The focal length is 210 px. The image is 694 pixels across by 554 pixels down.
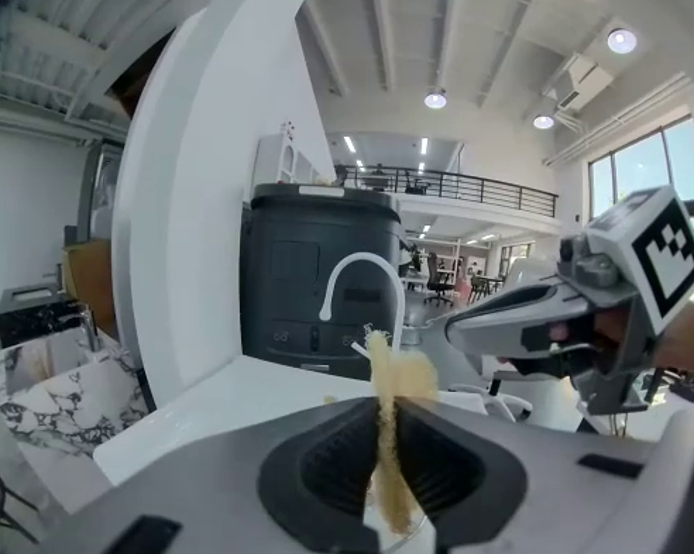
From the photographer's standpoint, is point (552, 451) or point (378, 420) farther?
point (378, 420)

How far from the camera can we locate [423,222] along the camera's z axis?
5899 millimetres

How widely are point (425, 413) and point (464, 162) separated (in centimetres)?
657.0

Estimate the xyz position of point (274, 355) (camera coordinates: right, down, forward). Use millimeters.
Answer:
(-263, 276, 716)

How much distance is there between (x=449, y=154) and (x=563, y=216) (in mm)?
3705

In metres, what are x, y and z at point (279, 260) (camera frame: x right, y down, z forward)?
(-0.221, -0.056, 0.694)

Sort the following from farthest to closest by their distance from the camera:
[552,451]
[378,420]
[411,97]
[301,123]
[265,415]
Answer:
[411,97], [301,123], [265,415], [378,420], [552,451]

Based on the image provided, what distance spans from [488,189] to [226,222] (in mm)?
6393

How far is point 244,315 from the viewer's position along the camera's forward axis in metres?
0.741

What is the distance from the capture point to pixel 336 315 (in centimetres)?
69.3

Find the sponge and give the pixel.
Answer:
(394, 381)

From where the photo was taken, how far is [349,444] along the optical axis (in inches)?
2.96

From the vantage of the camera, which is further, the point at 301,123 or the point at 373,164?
the point at 373,164

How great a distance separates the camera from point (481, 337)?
124 millimetres

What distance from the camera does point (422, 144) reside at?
5.299 meters

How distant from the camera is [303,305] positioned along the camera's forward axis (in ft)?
2.282

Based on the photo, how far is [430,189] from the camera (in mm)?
5501

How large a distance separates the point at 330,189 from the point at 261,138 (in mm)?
1858
